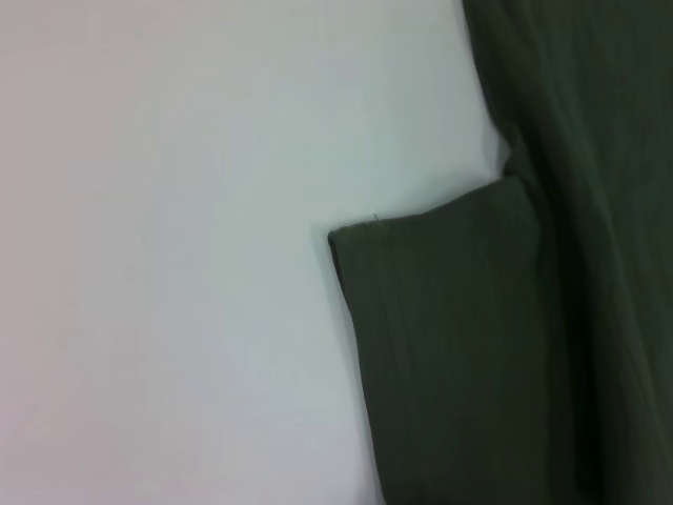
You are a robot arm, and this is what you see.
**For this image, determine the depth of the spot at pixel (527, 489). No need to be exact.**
approximately 0.22 meters

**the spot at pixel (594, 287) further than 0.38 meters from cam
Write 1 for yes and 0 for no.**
0

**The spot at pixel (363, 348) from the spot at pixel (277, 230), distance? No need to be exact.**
approximately 0.05 meters

